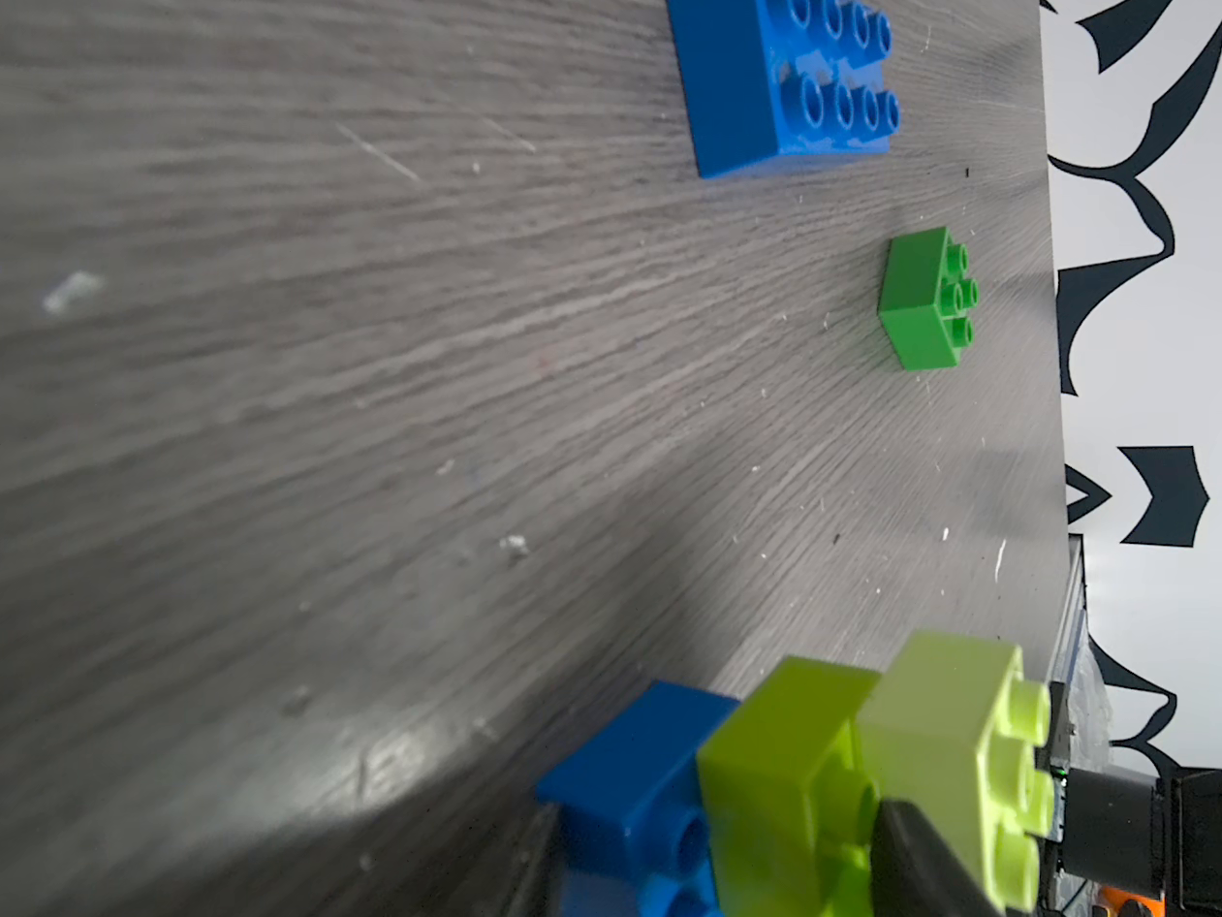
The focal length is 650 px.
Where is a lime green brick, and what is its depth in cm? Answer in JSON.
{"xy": [789, 799], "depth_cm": 8.3}
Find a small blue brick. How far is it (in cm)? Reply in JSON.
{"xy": [640, 912], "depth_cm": 8.1}
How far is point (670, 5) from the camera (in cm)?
10.9
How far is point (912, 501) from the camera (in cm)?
21.5
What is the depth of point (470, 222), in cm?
7.7
